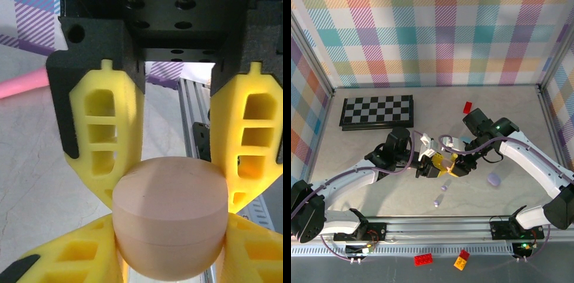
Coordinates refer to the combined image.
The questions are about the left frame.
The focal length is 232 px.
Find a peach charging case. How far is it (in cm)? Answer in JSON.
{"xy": [169, 221], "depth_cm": 6.4}
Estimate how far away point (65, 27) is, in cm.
7.2
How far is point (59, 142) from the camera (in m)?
0.378
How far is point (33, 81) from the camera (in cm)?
42.6
